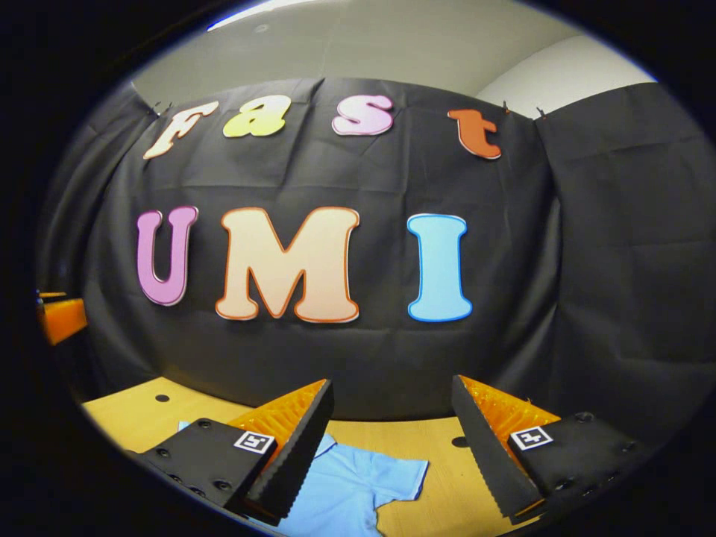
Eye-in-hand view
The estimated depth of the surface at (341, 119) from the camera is 62.1 centimeters.
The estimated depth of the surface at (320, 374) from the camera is 53.4 centimeters.
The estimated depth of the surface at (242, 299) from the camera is 52.4 centimeters.
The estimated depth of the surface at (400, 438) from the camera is 44.5 centimeters.
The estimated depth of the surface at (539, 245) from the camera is 60.8 centimeters.
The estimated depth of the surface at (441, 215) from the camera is 59.6 centimeters.
